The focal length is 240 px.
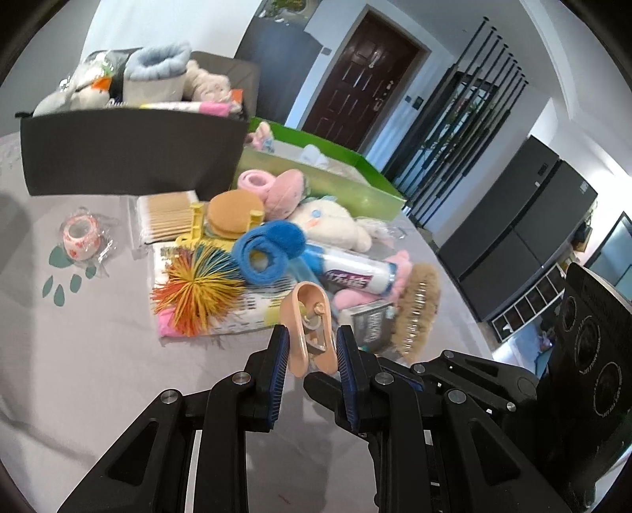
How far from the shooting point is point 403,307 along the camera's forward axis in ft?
0.794

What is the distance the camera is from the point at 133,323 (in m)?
0.146

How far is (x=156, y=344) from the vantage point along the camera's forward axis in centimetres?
14.7

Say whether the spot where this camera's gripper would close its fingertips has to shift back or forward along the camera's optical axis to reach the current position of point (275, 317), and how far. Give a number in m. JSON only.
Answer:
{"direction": "forward", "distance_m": 0.065}

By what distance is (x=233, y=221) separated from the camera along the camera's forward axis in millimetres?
212

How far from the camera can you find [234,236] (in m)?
0.216

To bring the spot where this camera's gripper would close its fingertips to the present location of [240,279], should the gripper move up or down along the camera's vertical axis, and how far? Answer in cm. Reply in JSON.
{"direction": "up", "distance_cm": 2.7}

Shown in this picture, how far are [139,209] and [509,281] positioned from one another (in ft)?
7.800

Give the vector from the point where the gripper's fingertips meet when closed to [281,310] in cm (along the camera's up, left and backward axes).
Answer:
(1.1, 1.8, -0.8)

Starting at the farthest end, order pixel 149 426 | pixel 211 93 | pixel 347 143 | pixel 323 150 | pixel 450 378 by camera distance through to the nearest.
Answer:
1. pixel 347 143
2. pixel 323 150
3. pixel 211 93
4. pixel 450 378
5. pixel 149 426

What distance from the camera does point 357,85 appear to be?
2.277 m

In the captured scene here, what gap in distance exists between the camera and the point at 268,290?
0.206 m

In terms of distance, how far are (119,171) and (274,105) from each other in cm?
111.5

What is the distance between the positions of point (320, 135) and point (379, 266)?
3.015 meters

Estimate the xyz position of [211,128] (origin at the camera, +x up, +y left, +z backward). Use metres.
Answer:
(0.145, 0.105, -0.204)

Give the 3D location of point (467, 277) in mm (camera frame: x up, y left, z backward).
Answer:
(-85, -1482, -2012)

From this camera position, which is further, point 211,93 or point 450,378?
point 211,93

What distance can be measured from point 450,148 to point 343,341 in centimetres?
240.0

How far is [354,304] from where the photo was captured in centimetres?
24.1

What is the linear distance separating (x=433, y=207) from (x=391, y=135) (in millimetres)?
1240

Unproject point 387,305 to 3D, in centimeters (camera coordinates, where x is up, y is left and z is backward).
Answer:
(-3.5, -7.1, -22.5)

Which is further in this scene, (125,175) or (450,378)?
(125,175)

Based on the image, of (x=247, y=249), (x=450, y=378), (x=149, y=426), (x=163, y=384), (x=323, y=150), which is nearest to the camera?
(x=149, y=426)

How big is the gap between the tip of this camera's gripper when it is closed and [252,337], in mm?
80

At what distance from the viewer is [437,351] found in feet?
0.917

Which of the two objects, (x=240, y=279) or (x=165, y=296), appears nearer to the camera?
(x=165, y=296)

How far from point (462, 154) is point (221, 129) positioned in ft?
8.021
